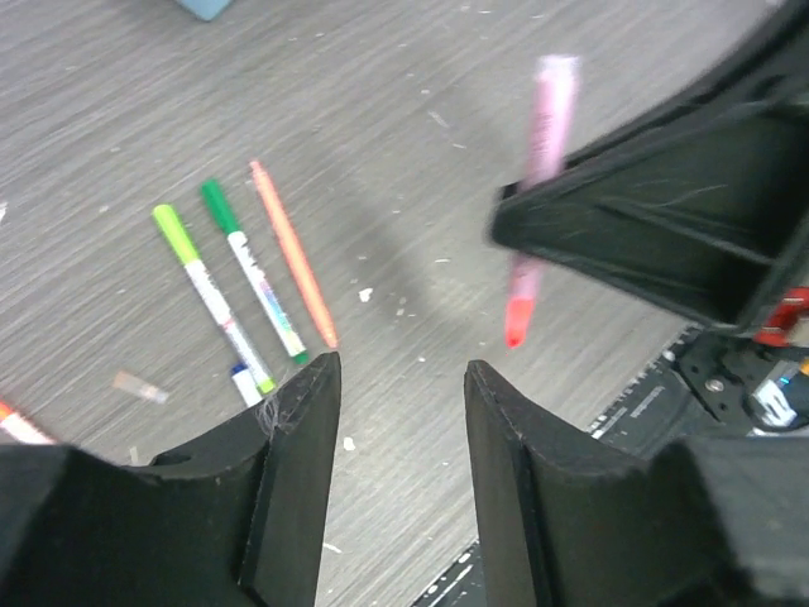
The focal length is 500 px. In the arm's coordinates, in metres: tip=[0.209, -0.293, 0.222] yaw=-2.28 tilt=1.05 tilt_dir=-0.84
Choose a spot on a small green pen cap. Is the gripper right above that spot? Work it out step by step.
Small green pen cap: pixel (211, 192)
Going straight down, the gripper lands at: (330, 373)
Error right in the image ≈ -0.087 m
Error up in the image ≈ 0.119 m
Image right, in the arm's axes = (cos(yaw), sin(yaw)) = (cos(-2.28), sin(-2.28)) = (-0.651, -0.759)
Image up, in the arm's axes = (-sin(yaw), cos(yaw)) = (0.759, -0.651)
Move = error right × image right + error up × image up = -0.087 × (-0.651, -0.759) + 0.119 × (0.759, -0.651) = (0.147, -0.011) m
New position = tip + move = (0.209, -0.293) + (0.147, -0.011) = (0.356, -0.304) m
Length of the move = √(0.147² + (-0.011)²) = 0.147 m
Lined up (within 0.02 m)? 0.147 ≥ 0.02, so no
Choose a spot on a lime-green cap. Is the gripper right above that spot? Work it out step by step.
Lime-green cap: pixel (164, 214)
Going straight down, the gripper lands at: (330, 373)
Error right in the image ≈ -0.114 m
Error up in the image ≈ 0.101 m
Image right, in the arm's axes = (cos(yaw), sin(yaw)) = (cos(-2.28), sin(-2.28)) = (-0.651, -0.759)
Image up, in the arm's axes = (-sin(yaw), cos(yaw)) = (0.759, -0.651)
Move = error right × image right + error up × image up = -0.114 × (-0.651, -0.759) + 0.101 × (0.759, -0.651) = (0.151, 0.021) m
New position = tip + move = (0.209, -0.293) + (0.151, 0.021) = (0.360, -0.272) m
Length of the move = √(0.151² + 0.021²) = 0.152 m
Lined up (within 0.02 m)? 0.152 ≥ 0.02, so no
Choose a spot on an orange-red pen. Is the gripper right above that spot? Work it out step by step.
Orange-red pen: pixel (287, 239)
Going straight down, the gripper lands at: (330, 373)
Error right in the image ≈ -0.035 m
Error up in the image ≈ 0.091 m
Image right, in the arm's axes = (cos(yaw), sin(yaw)) = (cos(-2.28), sin(-2.28)) = (-0.651, -0.759)
Image up, in the arm's axes = (-sin(yaw), cos(yaw)) = (0.759, -0.651)
Move = error right × image right + error up × image up = -0.035 × (-0.651, -0.759) + 0.091 × (0.759, -0.651) = (0.092, -0.033) m
New position = tip + move = (0.209, -0.293) + (0.092, -0.033) = (0.301, -0.326) m
Length of the move = √(0.092² + (-0.033)²) = 0.098 m
Lined up (within 0.02 m)? 0.098 ≥ 0.02, so no
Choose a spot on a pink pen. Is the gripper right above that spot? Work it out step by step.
Pink pen: pixel (558, 70)
Going straight down, the gripper lands at: (330, 373)
Error right in the image ≈ 0.037 m
Error up in the image ≈ 0.082 m
Image right, in the arm's axes = (cos(yaw), sin(yaw)) = (cos(-2.28), sin(-2.28)) = (-0.651, -0.759)
Image up, in the arm's axes = (-sin(yaw), cos(yaw)) = (0.759, -0.651)
Move = error right × image right + error up × image up = 0.037 × (-0.651, -0.759) + 0.082 × (0.759, -0.651) = (0.038, -0.081) m
New position = tip + move = (0.209, -0.293) + (0.038, -0.081) = (0.247, -0.374) m
Length of the move = √(0.038² + (-0.081)²) = 0.089 m
Lined up (within 0.02 m)? 0.089 ≥ 0.02, so no
